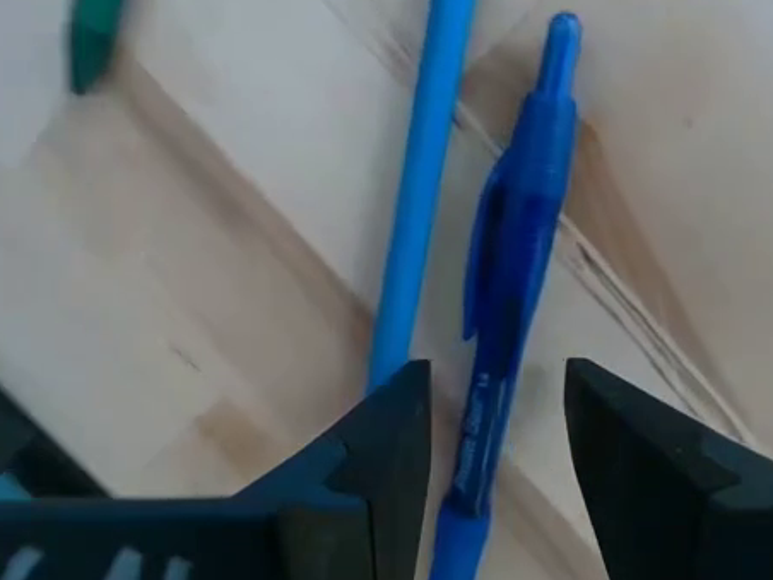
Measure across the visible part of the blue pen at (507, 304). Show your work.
Actual size ≈ 1.4 cm
Edge pixels: (465, 295), (534, 311)
Size in the image = √((534 − 465)² + (311 − 295)²) = 71 px
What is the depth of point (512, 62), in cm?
10.2
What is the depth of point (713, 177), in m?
0.101
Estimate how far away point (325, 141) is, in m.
0.112
